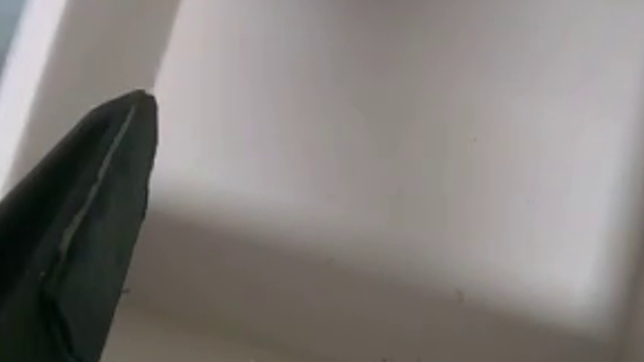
> The point at (x=519, y=327): less than 1000 mm from camera?
yep
> Estimate how far from the lens the point at (x=499, y=226) is. Give it in mm.
451 mm
> Give the depth of the point at (x=186, y=137) relative to the camera. Give it in mm.
473 mm
> camera to the point at (x=562, y=65) distance pls
Give it in mm.
450 mm
> how far away is the point at (x=166, y=222) from the camera in this shot
Give it in mm.
472 mm
> What's the distance to the point at (x=631, y=275) from the camera position (mm)?
441 mm
> Distance of the point at (x=475, y=106) relative to the point at (x=499, y=226) (mm)?
77 mm
